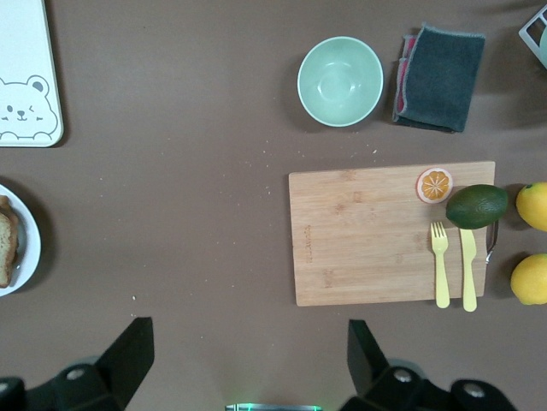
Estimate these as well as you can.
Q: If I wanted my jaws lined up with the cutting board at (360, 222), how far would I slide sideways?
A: 155 mm right
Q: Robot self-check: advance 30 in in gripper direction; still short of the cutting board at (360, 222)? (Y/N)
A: N
